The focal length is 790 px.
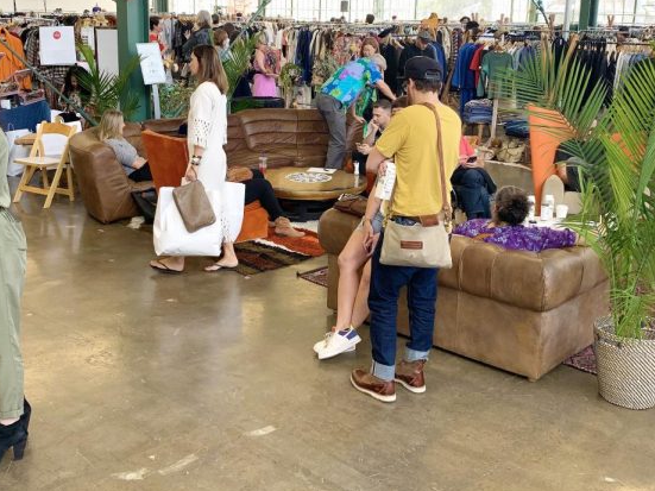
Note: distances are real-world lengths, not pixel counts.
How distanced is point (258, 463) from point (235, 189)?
242 cm

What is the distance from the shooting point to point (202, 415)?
3329 millimetres

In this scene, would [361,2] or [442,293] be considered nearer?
[442,293]

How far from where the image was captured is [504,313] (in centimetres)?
369

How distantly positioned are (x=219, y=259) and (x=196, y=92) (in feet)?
4.17

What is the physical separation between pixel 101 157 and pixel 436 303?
318cm

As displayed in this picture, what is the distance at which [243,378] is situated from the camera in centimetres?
366

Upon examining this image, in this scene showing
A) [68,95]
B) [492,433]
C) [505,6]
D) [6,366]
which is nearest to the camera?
[6,366]

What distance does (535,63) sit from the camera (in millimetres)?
3550

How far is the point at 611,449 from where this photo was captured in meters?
3.21

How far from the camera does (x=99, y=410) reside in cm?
334

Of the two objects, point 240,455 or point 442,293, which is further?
point 442,293

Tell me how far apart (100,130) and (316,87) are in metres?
5.72

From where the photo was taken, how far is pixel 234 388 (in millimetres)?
3571

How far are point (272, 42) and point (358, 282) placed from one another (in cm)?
853

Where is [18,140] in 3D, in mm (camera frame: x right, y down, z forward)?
(-2862, -966, 7162)

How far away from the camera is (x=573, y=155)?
12.2 feet

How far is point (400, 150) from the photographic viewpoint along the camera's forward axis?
322 centimetres

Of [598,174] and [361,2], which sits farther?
[361,2]

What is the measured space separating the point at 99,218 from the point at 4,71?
140 inches

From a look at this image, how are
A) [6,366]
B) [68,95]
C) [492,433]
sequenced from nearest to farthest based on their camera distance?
[6,366] → [492,433] → [68,95]

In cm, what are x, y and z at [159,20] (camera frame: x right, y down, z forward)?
(-242, -324, 1113)

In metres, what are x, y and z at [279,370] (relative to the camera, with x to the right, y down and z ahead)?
(-0.23, 0.58, 3.76)
